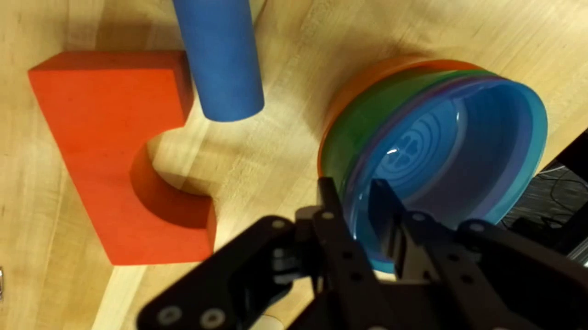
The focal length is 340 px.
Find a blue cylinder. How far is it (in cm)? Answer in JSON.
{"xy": [213, 19], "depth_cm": 16.5}
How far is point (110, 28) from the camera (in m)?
0.201
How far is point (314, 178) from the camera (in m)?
0.268
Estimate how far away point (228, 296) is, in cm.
8.6
